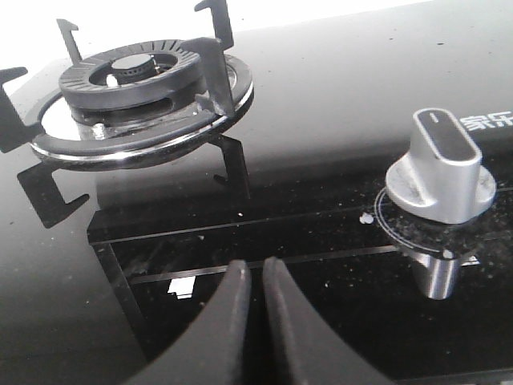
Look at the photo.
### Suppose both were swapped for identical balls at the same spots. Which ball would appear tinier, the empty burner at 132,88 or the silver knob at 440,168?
the empty burner

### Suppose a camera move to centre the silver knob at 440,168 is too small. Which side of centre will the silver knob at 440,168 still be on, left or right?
right

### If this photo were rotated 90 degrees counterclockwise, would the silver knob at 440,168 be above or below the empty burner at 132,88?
above

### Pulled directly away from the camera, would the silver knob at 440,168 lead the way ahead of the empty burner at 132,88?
no

